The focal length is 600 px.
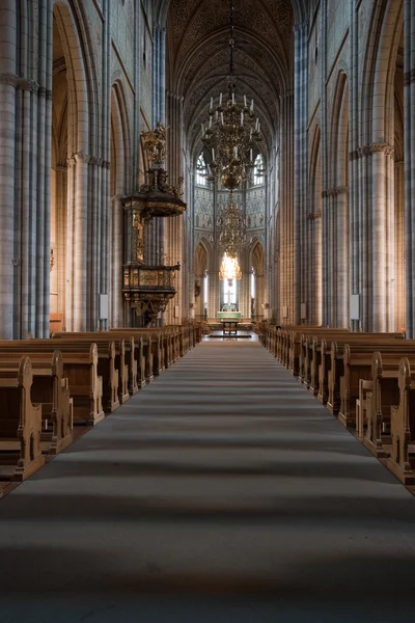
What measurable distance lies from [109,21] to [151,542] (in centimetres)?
1800

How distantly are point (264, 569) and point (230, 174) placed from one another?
21187 millimetres

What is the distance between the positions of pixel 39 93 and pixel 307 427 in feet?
28.9

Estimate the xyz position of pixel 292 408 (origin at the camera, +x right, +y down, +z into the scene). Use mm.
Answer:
(1201, 1378, 8523)

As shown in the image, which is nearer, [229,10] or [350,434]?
[350,434]

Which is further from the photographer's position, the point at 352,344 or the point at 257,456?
the point at 352,344

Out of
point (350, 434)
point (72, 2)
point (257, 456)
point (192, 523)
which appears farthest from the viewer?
point (72, 2)

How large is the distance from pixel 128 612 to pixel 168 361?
12.5 metres

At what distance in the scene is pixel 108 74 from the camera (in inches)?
707

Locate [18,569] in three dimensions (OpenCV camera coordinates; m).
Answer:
(-0.99, 1.34, 3.13)

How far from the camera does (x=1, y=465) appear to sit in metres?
5.30

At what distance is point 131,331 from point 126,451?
28.2 feet

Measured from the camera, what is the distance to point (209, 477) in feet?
16.0

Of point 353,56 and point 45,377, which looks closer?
point 45,377

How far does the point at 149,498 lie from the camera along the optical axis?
4.30 meters

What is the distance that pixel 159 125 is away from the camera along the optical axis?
2248 cm

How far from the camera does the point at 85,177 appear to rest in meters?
17.0

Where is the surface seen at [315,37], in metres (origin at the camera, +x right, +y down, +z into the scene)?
(4.61, -11.62, 25.50)

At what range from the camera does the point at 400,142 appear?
1045 inches

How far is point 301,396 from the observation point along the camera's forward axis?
384 inches

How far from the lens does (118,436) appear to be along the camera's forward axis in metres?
6.47

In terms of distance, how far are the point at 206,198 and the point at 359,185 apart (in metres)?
37.3

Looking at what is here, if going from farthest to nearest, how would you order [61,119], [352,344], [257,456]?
1. [61,119]
2. [352,344]
3. [257,456]
